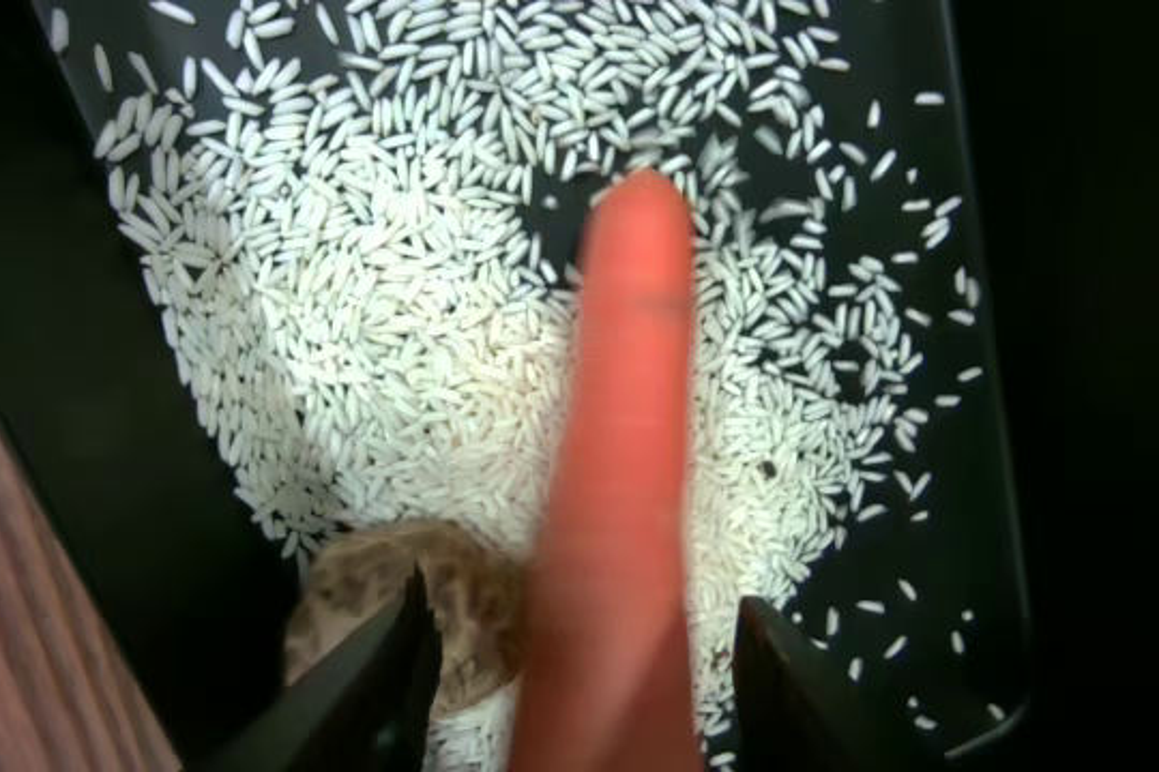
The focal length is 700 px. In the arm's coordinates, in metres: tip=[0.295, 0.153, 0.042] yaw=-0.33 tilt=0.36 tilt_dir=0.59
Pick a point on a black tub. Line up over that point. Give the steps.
Black tub: pixel (1082, 121)
Spot straight below the gripper: (526, 515)
Error right in the picture ≈ 0.103 m
Error up in the picture ≈ 0.079 m
Picture right, in the arm's axes = (cos(yaw), sin(yaw)) = (cos(-0.33), sin(-0.33)) = (0.946, -0.324)
Picture up, in the arm's axes = (-sin(yaw), cos(yaw)) = (0.324, 0.946)
Move = error right · picture right + error up · picture up = 0.103 · (0.946, -0.324) + 0.079 · (0.324, 0.946) = (0.123, 0.041) m
New position = tip + move = (0.295, 0.153) + (0.123, 0.041) = (0.418, 0.194) m
Distance to move = √(0.123² + 0.041²) = 0.130 m
Lined up before moving (within 0.02 m)? 0.130 ≥ 0.02, so no
